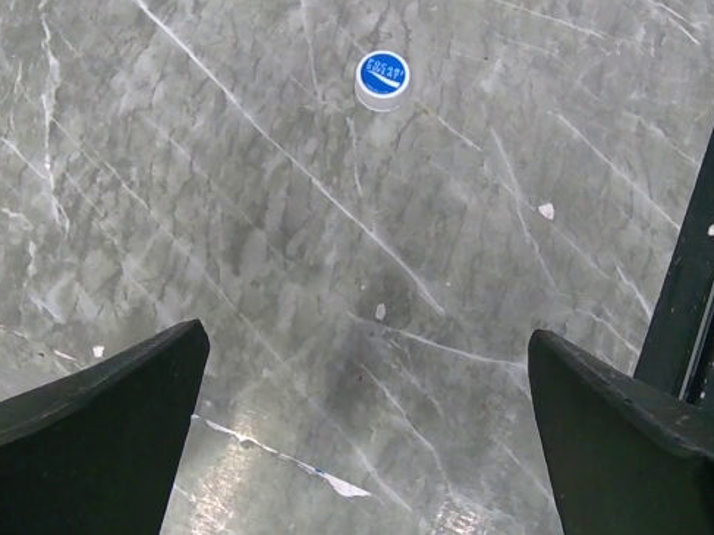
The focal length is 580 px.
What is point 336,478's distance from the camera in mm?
278

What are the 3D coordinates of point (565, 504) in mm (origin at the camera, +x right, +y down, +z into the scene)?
(47, 53, 125)

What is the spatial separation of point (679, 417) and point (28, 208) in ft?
1.042

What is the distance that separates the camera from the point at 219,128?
31.8cm

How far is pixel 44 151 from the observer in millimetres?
315

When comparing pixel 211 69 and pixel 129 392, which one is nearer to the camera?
pixel 129 392

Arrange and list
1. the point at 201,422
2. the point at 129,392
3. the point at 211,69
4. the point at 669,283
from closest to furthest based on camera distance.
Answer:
the point at 129,392 → the point at 201,422 → the point at 669,283 → the point at 211,69

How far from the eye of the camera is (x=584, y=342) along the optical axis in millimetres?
291

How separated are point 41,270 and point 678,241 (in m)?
0.340

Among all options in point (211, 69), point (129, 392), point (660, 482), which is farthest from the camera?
point (211, 69)

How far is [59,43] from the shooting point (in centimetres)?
33.0

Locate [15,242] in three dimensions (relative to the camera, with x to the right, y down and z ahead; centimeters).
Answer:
(-17.6, -1.3, 30.4)

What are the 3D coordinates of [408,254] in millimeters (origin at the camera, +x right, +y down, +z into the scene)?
(27, -7, 302)

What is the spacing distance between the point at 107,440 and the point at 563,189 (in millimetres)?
270

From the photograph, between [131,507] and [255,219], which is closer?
[131,507]

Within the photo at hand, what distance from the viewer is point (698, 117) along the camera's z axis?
319mm

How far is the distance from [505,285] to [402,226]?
6.2 centimetres

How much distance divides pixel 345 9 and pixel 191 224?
153 mm

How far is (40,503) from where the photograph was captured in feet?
0.276

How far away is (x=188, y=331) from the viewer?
0.147 meters

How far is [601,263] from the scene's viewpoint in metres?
0.301

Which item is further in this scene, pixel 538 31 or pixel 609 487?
pixel 538 31

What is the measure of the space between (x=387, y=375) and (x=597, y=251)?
131mm
